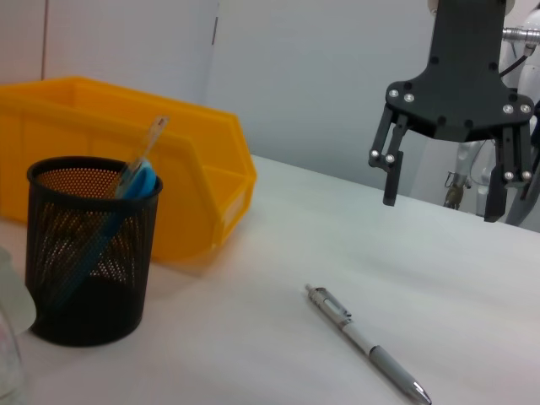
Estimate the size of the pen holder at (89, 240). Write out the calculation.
True span ≈ 12.9 cm
Edges: (92, 344), (94, 158)
Span in the image = √((94 - 92)² + (344 - 158)²) = 186 px
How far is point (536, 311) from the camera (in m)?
0.519
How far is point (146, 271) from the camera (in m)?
0.356
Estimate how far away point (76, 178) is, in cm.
36.5
